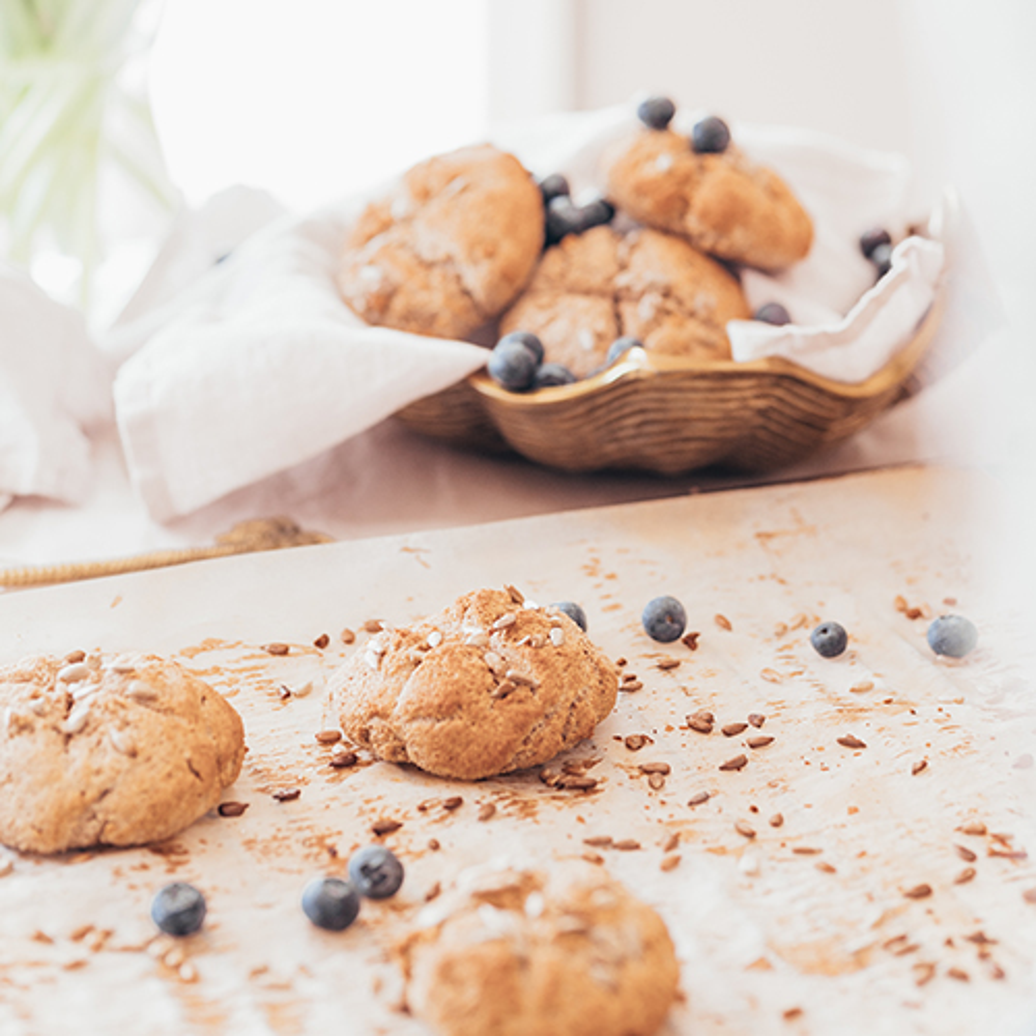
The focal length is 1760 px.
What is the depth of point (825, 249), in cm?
66.2
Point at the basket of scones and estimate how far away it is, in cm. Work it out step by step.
Position in the image: (657, 293)
Opposite edges: (338, 289), (939, 297)
Span in the image = sqrt((939 - 338)**2 + (297 - 289)**2) = 601 px
True span ~ 21.6 cm
Distance from the camera = focal length * true span / span in the image = 1760 * 21.6 / 601 = 63.3 cm
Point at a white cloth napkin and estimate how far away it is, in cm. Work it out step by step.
Position in the image: (351, 373)
Opposite edges: (121, 405), (904, 187)
Span in the image = sqrt((904 - 121)**2 + (405 - 187)**2) = 813 px
True span ~ 29.0 cm
Distance from the camera = focal length * true span / span in the image = 1760 * 29.0 / 813 = 62.8 cm
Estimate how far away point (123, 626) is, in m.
0.552
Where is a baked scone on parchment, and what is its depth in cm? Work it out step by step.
Position in the image: (475, 688)
Opposite edges: (334, 703), (616, 674)
Span in the image = sqrt((616 - 334)**2 + (703 - 674)**2) = 283 px
True span ~ 8.0 cm
Distance from the camera = focal length * true span / span in the image = 1760 * 8.0 / 283 = 49.8 cm
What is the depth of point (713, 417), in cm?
60.8
